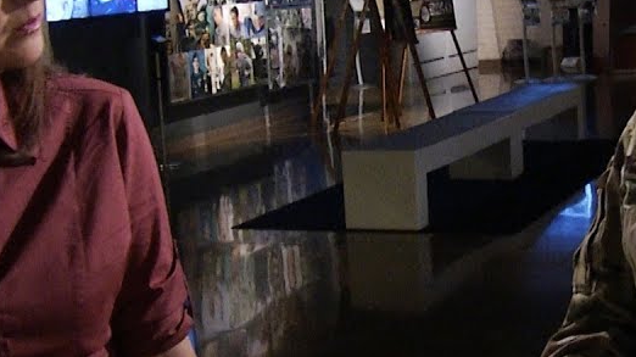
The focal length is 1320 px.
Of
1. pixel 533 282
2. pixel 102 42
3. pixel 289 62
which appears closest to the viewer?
pixel 533 282

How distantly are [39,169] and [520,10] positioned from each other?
862 inches

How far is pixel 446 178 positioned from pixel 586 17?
1060 cm

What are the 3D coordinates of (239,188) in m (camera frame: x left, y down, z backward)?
(0.61, 0.07, -10.62)

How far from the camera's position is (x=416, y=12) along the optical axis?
14.9 meters

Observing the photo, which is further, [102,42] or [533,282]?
[102,42]

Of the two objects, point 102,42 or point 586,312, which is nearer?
point 586,312

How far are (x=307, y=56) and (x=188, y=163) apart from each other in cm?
416

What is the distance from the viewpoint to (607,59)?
727 inches

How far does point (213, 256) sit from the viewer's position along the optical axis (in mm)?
8179

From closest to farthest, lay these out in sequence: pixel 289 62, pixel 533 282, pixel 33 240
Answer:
1. pixel 33 240
2. pixel 533 282
3. pixel 289 62

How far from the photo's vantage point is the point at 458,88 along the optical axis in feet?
59.3

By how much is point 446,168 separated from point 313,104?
396 centimetres

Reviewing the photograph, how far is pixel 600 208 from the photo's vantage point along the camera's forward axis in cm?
176

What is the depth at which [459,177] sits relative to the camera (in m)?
10.6

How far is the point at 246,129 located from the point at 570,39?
8633 mm

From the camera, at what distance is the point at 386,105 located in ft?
44.9

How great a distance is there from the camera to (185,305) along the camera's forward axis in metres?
1.81

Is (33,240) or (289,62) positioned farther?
(289,62)

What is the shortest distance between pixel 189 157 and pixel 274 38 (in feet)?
10.00

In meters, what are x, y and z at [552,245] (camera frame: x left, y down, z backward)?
(-1.40, 0.40, -7.85)

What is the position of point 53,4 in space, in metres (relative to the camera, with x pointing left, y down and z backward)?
(2.06, -1.37, -10.75)

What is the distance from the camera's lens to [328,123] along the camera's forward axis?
14368 millimetres
